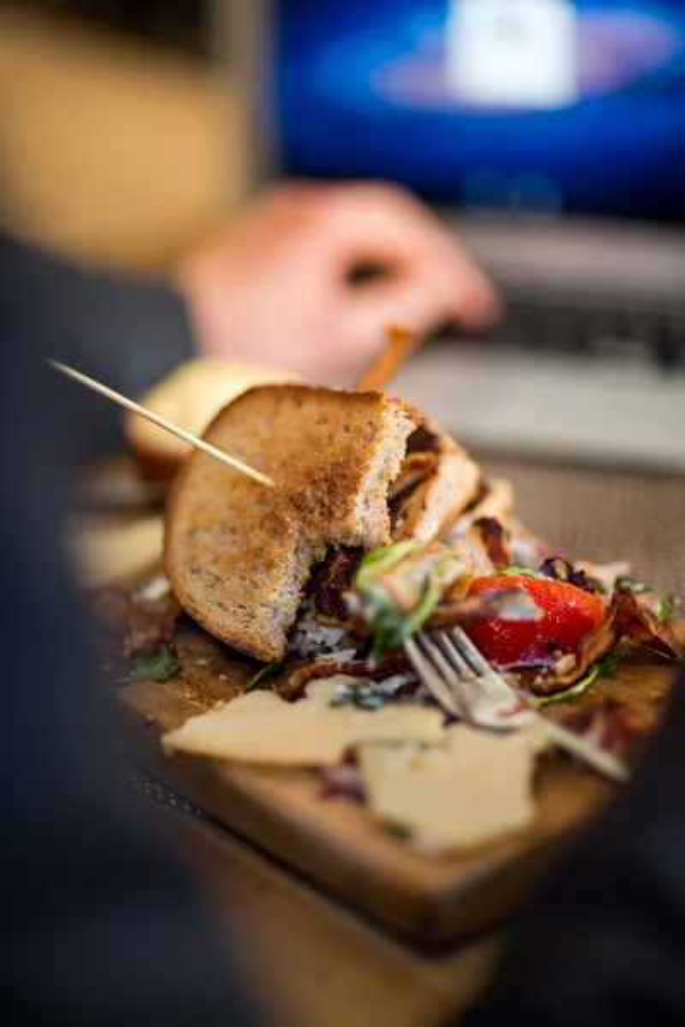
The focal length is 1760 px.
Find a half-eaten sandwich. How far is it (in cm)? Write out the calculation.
Position in the image: (309, 505)
Opposite edges: (172, 584), (432, 427)
Span in pixels = √((432 - 172)² + (584 - 427)²) = 304 px
True span ≈ 9.8 cm
Depth = focal length · true span / span in pixels = 1760 · 9.8 / 304 = 56.7 cm
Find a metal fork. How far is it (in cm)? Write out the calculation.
Position in the image: (490, 695)
Opposite edges: (405, 642), (625, 779)
Span in pixels = √((625 - 405)² + (779 - 642)²) = 259 px
True span ≈ 7.4 cm
Depth = focal length · true span / span in pixels = 1760 · 7.4 / 259 = 50.3 cm
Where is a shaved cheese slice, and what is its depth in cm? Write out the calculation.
Position in the image: (300, 726)
Opposite edges: (163, 740), (440, 719)
Span in pixels = √((440 - 163)² + (740 - 719)²) = 278 px
True span ≈ 7.8 cm
Depth = focal length · true span / span in pixels = 1760 · 7.8 / 278 = 49.4 cm
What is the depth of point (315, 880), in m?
0.47
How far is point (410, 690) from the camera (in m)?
0.51
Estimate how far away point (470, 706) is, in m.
0.49
